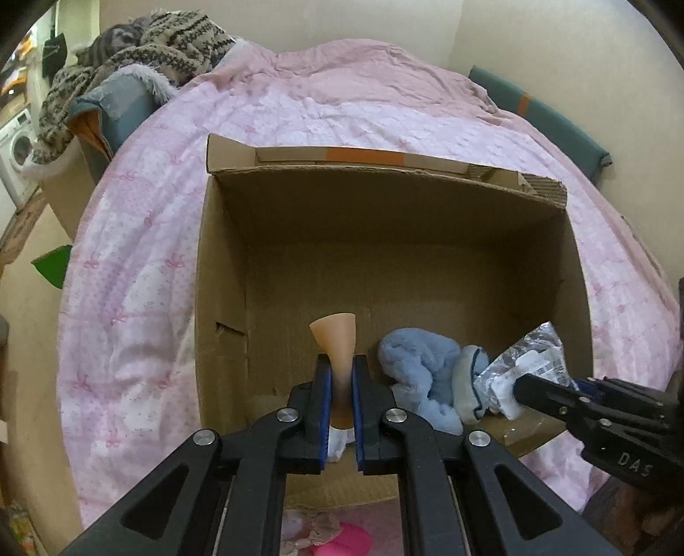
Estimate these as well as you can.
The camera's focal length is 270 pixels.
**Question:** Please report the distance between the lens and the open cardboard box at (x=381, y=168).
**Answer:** 5.9 in

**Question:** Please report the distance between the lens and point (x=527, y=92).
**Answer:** 33.4 in

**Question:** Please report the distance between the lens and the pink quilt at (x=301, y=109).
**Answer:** 24.4 in

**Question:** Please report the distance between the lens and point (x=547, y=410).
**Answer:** 4.2 in

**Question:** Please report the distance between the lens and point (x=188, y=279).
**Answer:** 9.9 in

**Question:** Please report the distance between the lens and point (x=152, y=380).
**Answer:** 7.5 in

